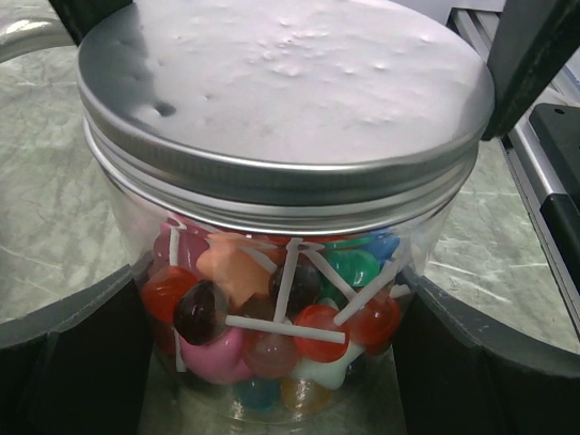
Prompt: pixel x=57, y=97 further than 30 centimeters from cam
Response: No

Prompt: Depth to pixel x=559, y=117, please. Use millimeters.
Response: 253 millimeters

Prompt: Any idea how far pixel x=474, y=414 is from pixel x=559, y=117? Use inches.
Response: 9.6 inches

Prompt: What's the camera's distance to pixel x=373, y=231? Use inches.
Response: 2.6 inches

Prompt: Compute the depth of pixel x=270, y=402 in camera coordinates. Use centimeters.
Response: 11.7 centimeters

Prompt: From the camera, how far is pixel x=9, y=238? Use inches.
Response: 6.8 inches

